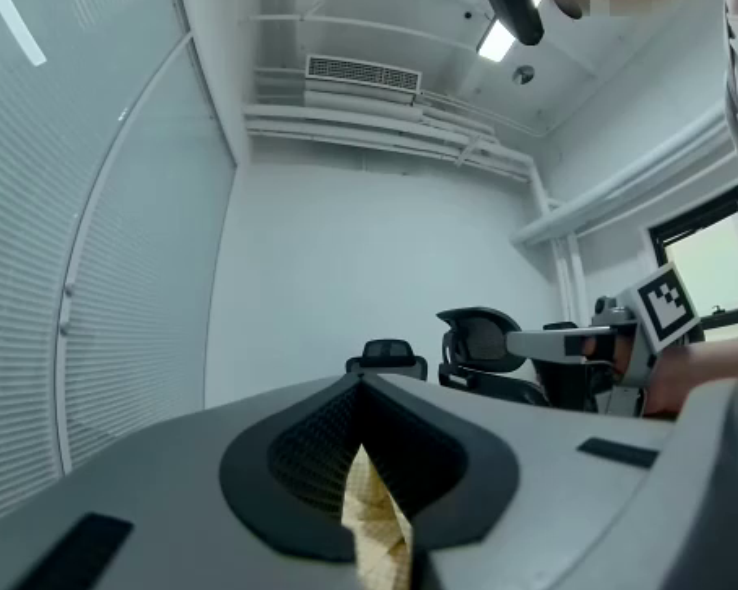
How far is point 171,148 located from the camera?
0.783 meters

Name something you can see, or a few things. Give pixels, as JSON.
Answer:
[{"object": "clothing", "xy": [382, 558]}]

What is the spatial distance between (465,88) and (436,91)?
368 mm

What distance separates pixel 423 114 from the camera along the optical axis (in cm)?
182.8

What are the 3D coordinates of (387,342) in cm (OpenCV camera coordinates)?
(12.3, 31.0, 161.9)

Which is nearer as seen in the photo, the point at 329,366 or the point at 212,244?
the point at 212,244

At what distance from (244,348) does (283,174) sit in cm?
155.3

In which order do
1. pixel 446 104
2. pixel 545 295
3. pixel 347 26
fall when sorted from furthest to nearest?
pixel 545 295 → pixel 446 104 → pixel 347 26

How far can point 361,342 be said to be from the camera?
1.890 metres

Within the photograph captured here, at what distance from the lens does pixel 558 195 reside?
211.9cm

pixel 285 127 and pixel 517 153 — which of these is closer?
pixel 285 127

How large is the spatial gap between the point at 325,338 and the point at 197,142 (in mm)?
1538

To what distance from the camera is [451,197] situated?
238.4 cm

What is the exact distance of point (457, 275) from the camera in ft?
7.249

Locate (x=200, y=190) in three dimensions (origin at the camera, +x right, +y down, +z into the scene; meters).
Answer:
(-0.972, -0.574, 1.146)

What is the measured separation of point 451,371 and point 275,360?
1368 mm

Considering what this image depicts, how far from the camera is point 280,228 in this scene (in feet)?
6.192

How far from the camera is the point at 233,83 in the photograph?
1.182 metres
